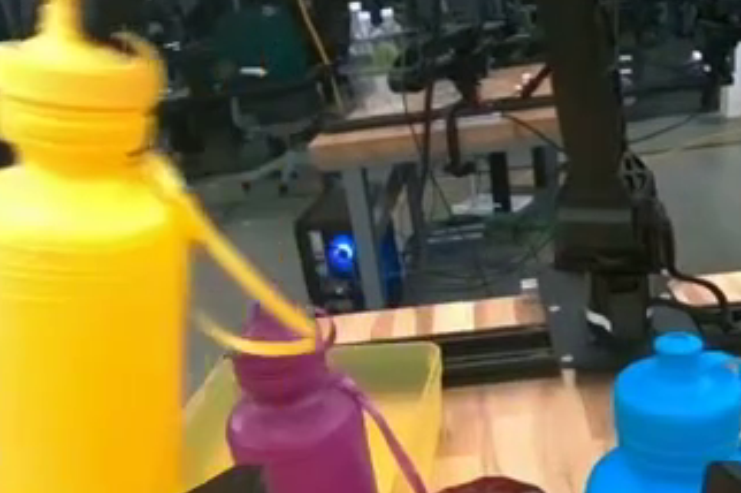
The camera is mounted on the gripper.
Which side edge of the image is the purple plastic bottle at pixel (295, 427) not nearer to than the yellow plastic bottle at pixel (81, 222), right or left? left
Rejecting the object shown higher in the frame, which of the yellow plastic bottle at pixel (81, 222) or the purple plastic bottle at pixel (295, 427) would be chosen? the purple plastic bottle
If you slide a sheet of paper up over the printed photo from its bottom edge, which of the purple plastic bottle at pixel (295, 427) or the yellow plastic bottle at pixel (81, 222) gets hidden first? the purple plastic bottle
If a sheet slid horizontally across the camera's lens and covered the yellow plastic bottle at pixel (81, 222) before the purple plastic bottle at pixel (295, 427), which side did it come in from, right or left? left
